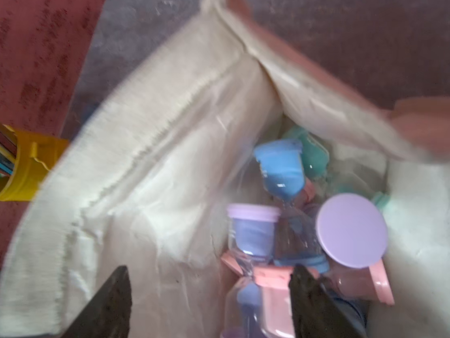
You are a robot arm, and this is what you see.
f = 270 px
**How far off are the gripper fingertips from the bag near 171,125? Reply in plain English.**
Right now, the bag near 171,125 is 5.8 cm from the gripper tips.

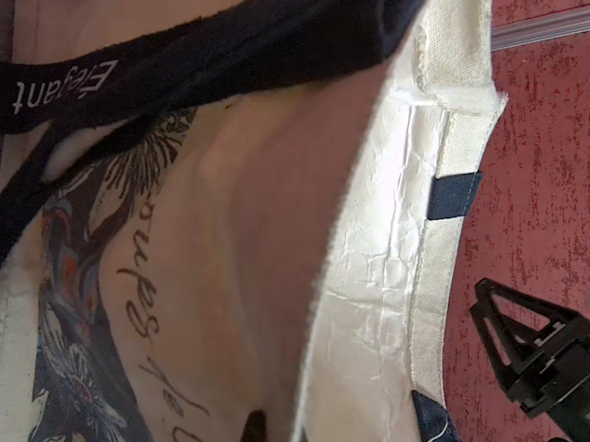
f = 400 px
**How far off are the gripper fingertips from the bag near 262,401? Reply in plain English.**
Right now, the bag near 262,401 is 0.9 cm from the gripper tips.

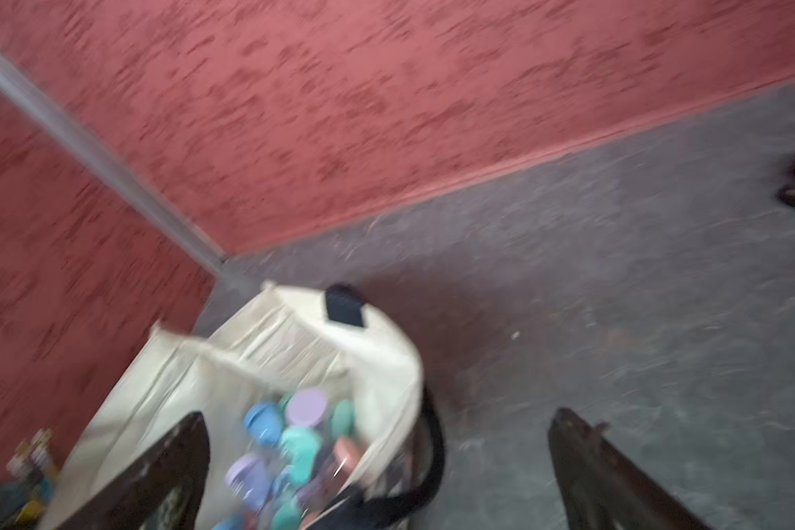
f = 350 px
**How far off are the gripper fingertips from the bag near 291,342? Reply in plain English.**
Right now, the bag near 291,342 is 29.7 cm from the gripper tips.

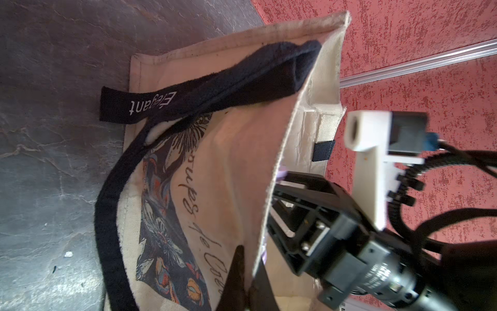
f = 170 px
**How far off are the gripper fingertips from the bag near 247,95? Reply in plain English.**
Right now, the bag near 247,95 is 8.2 cm from the gripper tips.

